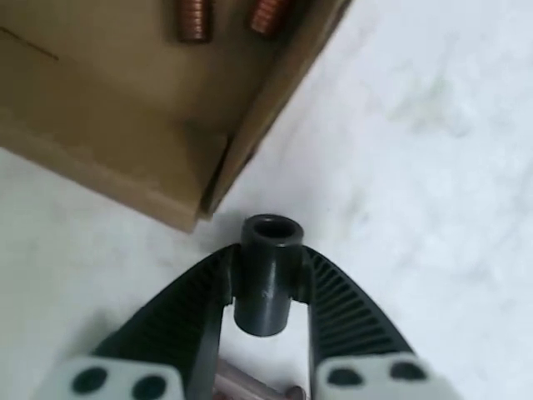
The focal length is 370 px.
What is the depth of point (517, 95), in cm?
10.2
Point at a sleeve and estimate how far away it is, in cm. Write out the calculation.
Pixel: (268, 288)
Endpoints: (271, 214), (271, 336)
Span in the image = 336 − 214 = 122 px
Physical span ≈ 4.0 cm
Depth = focal length × physical span / span in the image = 370 × 4.0 / 122 = 12.1 cm
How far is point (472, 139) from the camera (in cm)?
10.7
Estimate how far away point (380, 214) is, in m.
0.119
